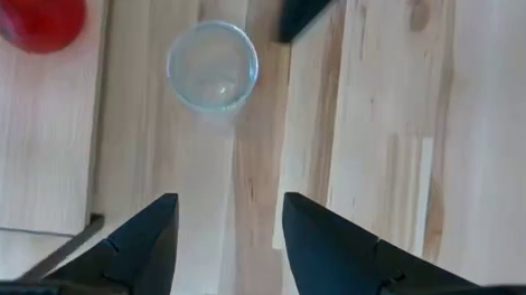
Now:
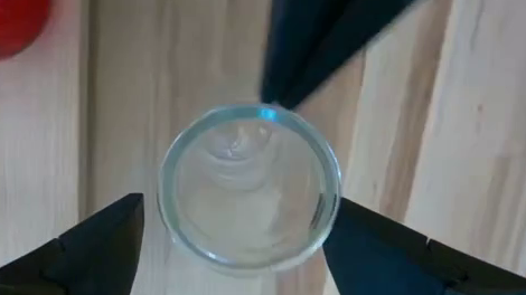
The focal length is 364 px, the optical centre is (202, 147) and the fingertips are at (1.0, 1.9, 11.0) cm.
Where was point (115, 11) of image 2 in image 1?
[122, 34]
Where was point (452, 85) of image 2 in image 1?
[351, 84]
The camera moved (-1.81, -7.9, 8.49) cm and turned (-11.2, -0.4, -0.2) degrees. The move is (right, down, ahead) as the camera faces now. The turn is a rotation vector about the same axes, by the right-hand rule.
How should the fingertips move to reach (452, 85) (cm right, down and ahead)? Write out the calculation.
Match in image 1: (351, 84)
Lens distortion: small
With the camera's turn undone = (351, 84) rotated by (11.2, 0.4, 0.2) degrees = (363, 7)
Parallax in x = 363 - 452 = -89 px
Pixels from centre = 363 - 202 = 161 px
Depth = (focal length × move right - pixels from centre × move ahead) / parallax = (364 × (-1.81) - 161 × 8.49) / (-89) = (-658.84 - 1366.89) / (-89) = -2025.73 / (-89) = 22.8 cm
Right of the camera ≈ 15.9 cm
Down from the camera ≈ -4.0 cm
From the fingertips = (right, down, depth) - fingertips = (15.9, -4.0, 22.8) - (1.0, 1.9, 11.0) = (14.9, -5.9, 11.8) cm
If I closed now, would that point be between the fingertips? no
